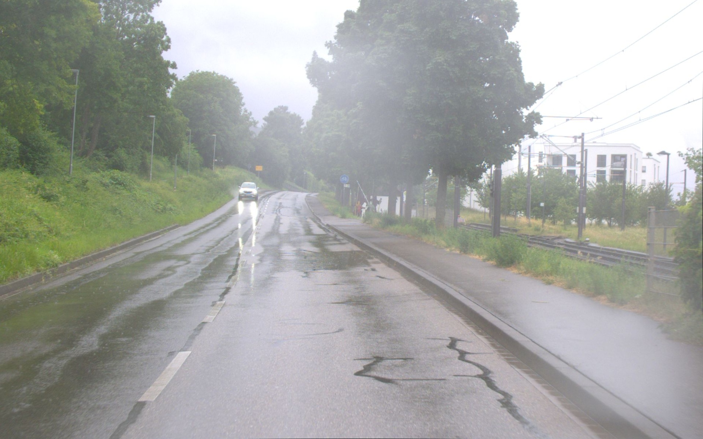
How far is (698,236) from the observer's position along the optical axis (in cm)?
1320

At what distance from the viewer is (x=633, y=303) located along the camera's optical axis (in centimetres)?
1601

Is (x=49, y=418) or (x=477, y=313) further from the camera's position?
(x=477, y=313)

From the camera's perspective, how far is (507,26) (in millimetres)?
42596

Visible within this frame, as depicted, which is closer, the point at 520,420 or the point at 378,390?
the point at 520,420

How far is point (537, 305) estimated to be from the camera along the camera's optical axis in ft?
53.6

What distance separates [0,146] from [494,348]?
4189 cm

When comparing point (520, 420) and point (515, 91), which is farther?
point (515, 91)

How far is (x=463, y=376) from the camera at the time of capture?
11.0 meters

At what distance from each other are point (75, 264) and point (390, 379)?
15.6 metres

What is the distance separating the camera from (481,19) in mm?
45196

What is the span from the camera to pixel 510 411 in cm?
923

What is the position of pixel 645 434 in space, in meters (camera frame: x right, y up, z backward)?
(1.80, -1.33, -7.63)

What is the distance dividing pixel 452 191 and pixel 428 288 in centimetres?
2314

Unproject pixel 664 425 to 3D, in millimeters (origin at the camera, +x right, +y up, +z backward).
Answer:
(1950, -1293, -7754)

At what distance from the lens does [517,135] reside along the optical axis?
4286cm

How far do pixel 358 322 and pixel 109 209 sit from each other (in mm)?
28789

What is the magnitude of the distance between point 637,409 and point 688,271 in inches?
189

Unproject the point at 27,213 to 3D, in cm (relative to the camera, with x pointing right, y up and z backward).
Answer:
(-683, 2, -2660)

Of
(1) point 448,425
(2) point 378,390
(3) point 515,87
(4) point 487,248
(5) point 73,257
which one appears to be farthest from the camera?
(3) point 515,87

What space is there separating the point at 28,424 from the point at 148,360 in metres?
3.22

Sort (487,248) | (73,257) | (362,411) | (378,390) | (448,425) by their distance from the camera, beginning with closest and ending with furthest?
1. (448,425)
2. (362,411)
3. (378,390)
4. (73,257)
5. (487,248)

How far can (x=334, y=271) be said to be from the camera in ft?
85.3
